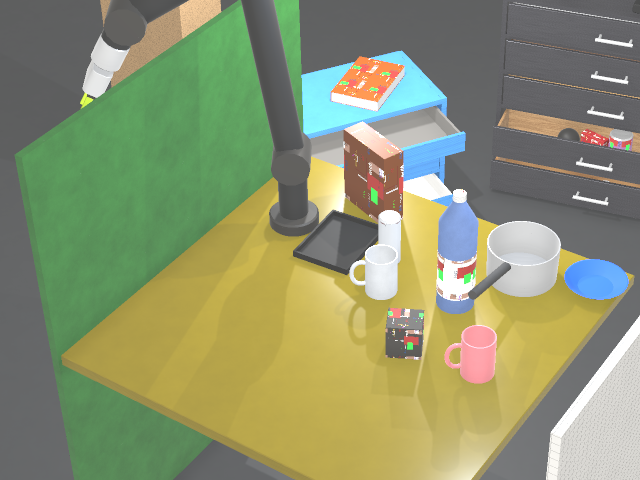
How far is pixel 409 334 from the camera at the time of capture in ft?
10.481

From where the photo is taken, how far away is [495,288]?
3425mm

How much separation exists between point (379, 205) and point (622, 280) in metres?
0.615

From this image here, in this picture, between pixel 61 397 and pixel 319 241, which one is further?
pixel 319 241

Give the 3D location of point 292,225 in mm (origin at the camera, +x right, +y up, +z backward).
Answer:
(-67, 35, -3578)

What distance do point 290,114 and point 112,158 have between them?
1.508 ft

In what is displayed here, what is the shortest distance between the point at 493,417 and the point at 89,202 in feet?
3.223

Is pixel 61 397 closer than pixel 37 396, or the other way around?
pixel 61 397

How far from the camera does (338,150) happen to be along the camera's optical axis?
4457 mm

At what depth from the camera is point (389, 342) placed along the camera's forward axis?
126.62 inches

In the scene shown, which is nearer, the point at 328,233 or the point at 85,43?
the point at 328,233

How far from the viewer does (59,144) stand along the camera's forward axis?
3022mm

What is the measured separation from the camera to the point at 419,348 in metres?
3.216

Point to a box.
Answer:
[404,333]

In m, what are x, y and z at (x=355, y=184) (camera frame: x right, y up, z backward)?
(0.089, 0.138, -3.653)

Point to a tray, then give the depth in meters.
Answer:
(338, 242), 3.572 meters

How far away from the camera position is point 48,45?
5715 millimetres

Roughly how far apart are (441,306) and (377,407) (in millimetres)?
352

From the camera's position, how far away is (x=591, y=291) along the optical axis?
11.160 ft
